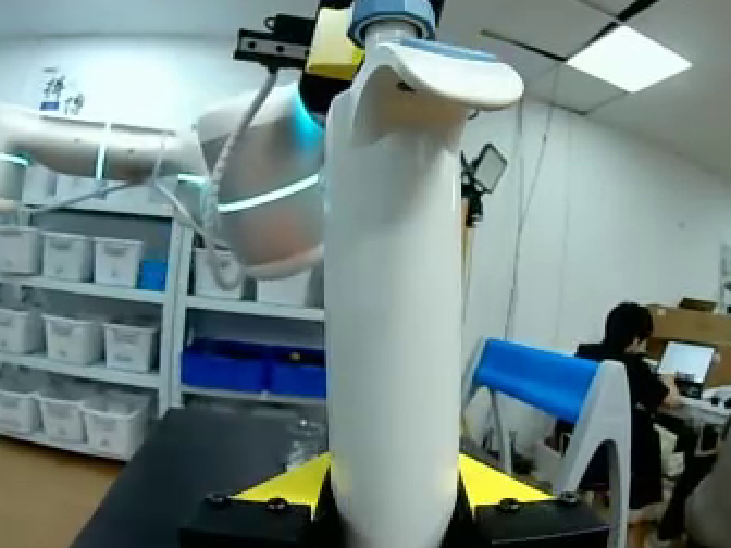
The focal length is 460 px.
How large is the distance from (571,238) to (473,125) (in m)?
1.08

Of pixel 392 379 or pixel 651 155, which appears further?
pixel 651 155

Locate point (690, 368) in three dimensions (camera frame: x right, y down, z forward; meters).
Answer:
(1.649, 0.471, 1.878)

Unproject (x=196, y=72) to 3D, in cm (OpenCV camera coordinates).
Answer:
(-110.4, -130.3, 263.8)

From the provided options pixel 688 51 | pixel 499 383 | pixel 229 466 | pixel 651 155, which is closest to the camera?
pixel 499 383

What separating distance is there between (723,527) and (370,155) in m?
1.55

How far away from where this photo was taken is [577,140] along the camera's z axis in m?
3.15

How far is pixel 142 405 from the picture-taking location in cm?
217.4

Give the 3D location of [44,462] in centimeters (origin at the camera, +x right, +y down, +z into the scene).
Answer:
(-174.0, 97.1, 186.3)

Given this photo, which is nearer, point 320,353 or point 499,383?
point 499,383

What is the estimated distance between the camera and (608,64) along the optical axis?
92.48 inches

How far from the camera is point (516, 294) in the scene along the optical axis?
2.99 m

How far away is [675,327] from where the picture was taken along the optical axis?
2.93 m

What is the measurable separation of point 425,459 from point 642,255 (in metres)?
3.87

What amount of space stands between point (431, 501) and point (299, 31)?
214 mm

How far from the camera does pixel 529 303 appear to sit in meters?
3.00

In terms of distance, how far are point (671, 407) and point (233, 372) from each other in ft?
6.59

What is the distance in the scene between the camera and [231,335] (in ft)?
8.69

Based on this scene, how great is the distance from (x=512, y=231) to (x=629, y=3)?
5.584 ft

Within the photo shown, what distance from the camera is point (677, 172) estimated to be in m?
3.37

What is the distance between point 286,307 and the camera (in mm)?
2221

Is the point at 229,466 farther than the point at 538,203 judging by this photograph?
No

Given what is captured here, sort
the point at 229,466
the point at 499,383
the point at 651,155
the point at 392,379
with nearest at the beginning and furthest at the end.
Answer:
the point at 392,379 → the point at 499,383 → the point at 229,466 → the point at 651,155
